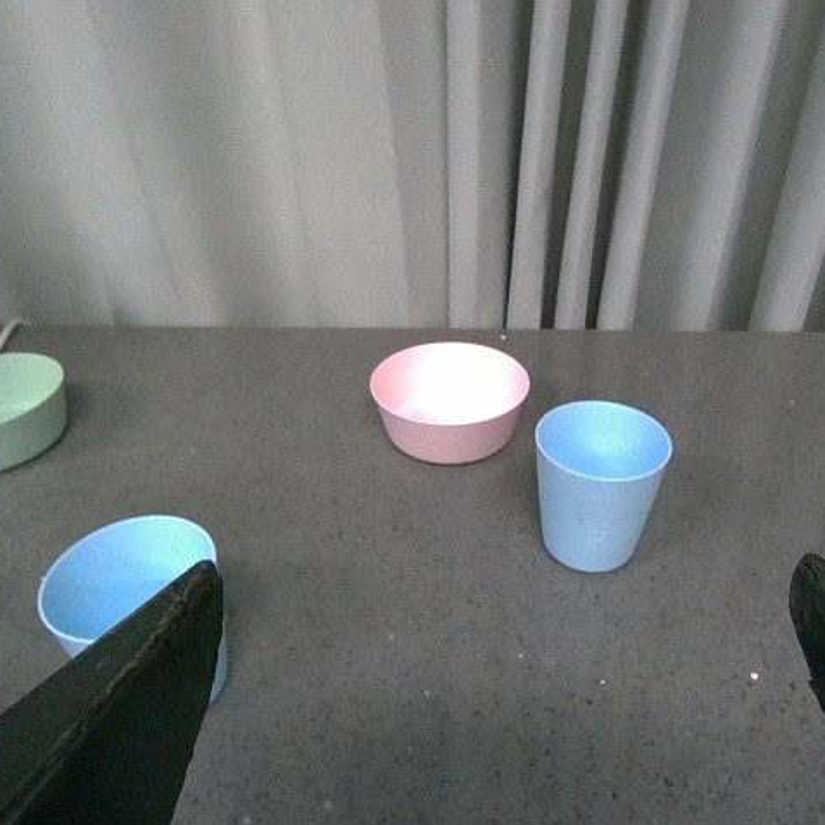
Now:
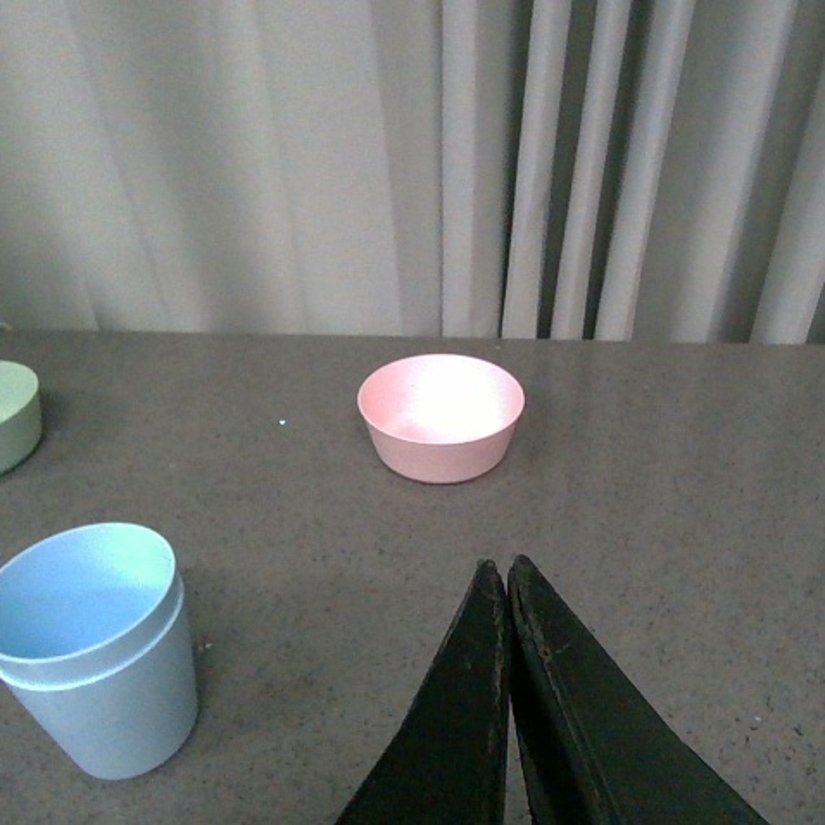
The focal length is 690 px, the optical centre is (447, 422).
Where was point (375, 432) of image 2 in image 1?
[387, 416]
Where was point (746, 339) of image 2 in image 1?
[744, 326]
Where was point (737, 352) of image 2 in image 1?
[736, 339]
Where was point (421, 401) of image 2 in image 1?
[431, 386]
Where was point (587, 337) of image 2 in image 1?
[590, 326]
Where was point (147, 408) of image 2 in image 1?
[166, 397]
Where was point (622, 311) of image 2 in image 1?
[623, 300]
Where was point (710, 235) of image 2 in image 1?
[708, 225]
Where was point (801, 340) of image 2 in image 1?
[798, 327]
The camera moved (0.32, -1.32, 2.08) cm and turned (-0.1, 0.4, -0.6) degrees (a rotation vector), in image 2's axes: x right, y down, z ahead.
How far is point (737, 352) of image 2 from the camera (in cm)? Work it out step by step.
In image 1: (736, 339)
Lens distortion: small
With the camera's turn undone = (736, 339) rotated by (0.1, -0.4, 0.6) degrees = (731, 341)
Disparity in y = 341 - 352 = -11 px
Pixels from centre = 341 - 422 = -81 px
Depth = (focal length × move down - pixels from centre × move ahead) / disparity = (690 × (-1.32) - (-81) × 2.08) / (-11) = (-910.8 - (-168.48)) / (-11) = -742.32 / (-11) = 67.5 cm
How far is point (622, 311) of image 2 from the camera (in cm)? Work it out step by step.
In image 1: (623, 300)
Lens distortion: small
With the camera's turn undone = (623, 300) rotated by (0.1, -0.4, 0.6) degrees = (619, 301)
Disparity in y = 301 - 311 = -10 px
Pixels from centre = 301 - 422 = -121 px
Depth = (focal length × move down - pixels from centre × move ahead) / disparity = (690 × (-1.32) - (-121) × 2.08) / (-10) = (-910.8 - (-251.68)) / (-10) = -659.12 / (-10) = 65.9 cm
